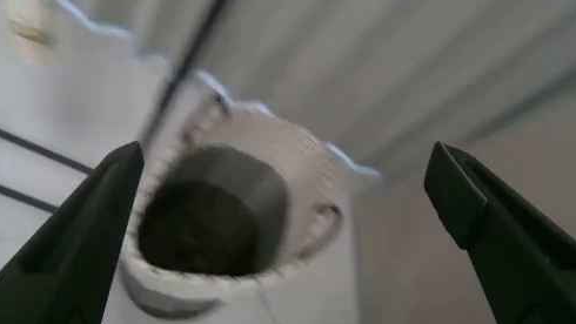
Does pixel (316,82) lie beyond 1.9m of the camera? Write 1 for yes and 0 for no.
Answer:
0
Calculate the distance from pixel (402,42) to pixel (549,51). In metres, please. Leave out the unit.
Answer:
0.43
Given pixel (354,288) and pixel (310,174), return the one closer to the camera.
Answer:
pixel (310,174)
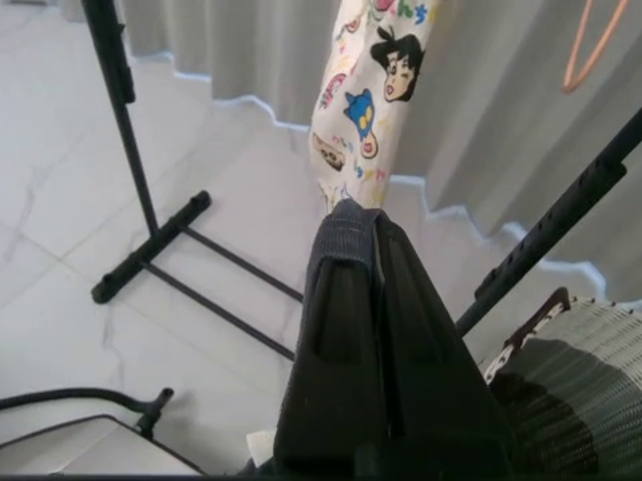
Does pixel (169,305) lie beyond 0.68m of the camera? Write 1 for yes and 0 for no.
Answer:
1
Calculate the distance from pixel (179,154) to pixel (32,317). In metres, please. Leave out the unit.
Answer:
0.60
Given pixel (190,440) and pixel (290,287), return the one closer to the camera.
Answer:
pixel (190,440)
